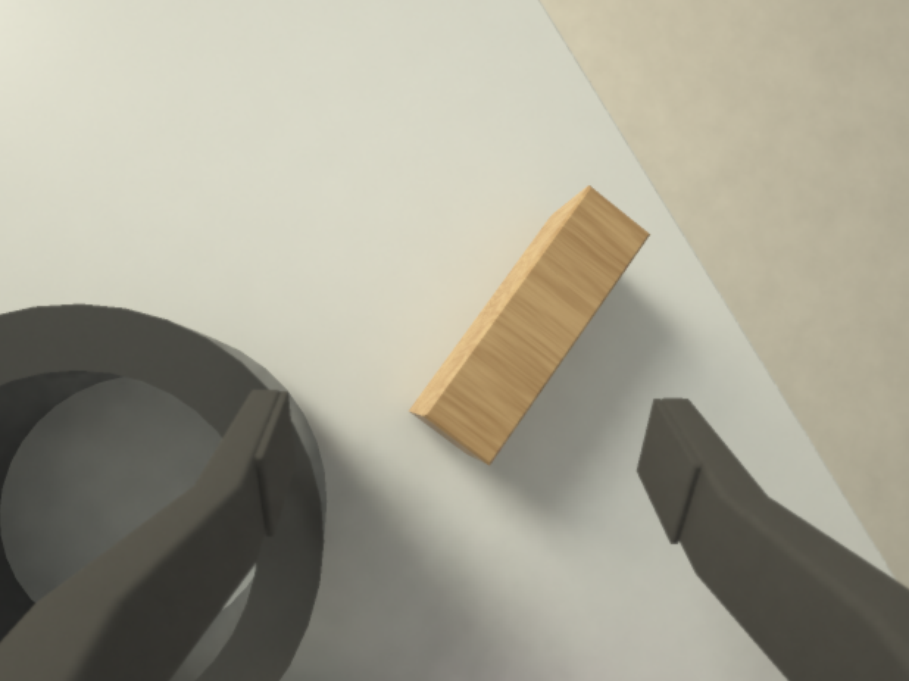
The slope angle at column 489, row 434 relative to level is 0 deg.
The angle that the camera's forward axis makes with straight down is 12 deg.
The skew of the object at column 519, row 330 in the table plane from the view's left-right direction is 54 deg.
